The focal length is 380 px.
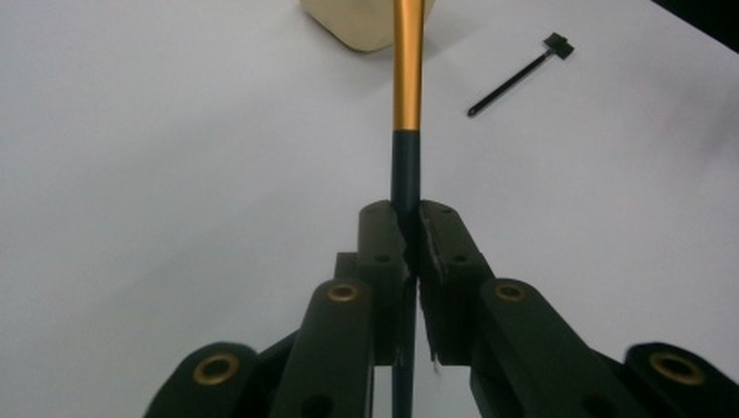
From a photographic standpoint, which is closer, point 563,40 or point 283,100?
point 283,100

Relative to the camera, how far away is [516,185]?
0.243 meters

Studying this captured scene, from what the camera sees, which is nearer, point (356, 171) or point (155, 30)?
point (356, 171)

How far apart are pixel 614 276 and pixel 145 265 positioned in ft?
0.829

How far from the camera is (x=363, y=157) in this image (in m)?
0.227

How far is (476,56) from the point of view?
0.307 meters

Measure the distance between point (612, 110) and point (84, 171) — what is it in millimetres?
370

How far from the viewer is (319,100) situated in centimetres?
24.3

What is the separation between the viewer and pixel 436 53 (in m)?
0.298

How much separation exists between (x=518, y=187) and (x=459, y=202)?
1.85 inches

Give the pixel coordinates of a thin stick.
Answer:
(406, 79)

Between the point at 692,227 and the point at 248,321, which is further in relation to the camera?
the point at 692,227

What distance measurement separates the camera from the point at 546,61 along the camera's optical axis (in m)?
0.326

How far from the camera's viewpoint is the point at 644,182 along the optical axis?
274mm

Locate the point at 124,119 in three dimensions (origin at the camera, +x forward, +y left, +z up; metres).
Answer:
(0.204, 0.134, 0.049)

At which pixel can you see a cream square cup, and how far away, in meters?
(361, 21), 0.249 meters

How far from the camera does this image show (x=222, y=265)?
0.576 feet

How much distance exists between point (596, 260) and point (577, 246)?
1.3 centimetres

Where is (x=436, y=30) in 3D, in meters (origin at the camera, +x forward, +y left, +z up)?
(0.313, -0.055, 0.149)
